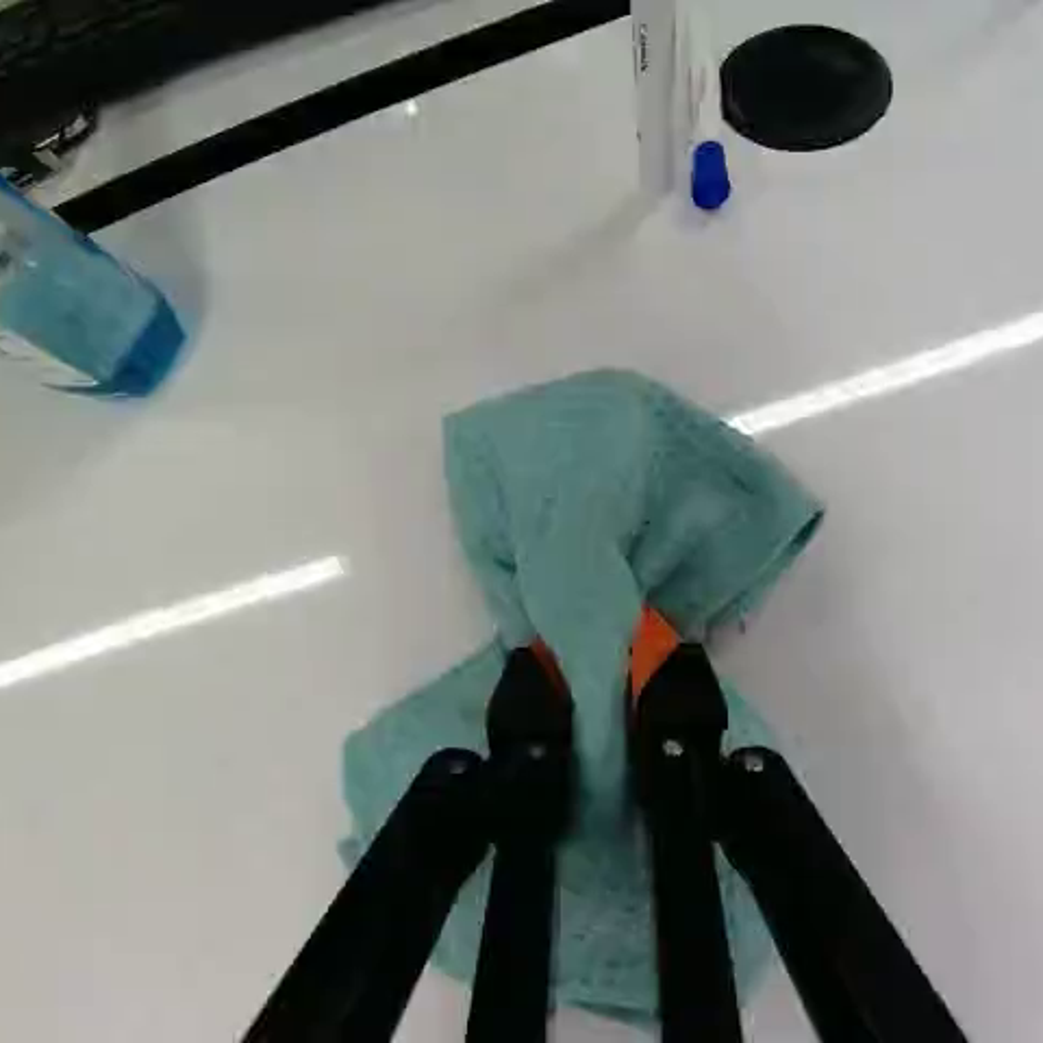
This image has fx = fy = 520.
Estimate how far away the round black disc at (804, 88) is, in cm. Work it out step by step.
True size ≈ 8.7 cm
Opposite edges: (720, 88), (891, 88)
Size in pixels = 891 - 720 = 171 px
Depth = focal length * true size / size in pixels = 520 * 8.7 / 171 = 26.5 cm
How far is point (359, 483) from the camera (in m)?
0.24
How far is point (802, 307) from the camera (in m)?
0.24
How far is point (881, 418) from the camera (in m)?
0.22
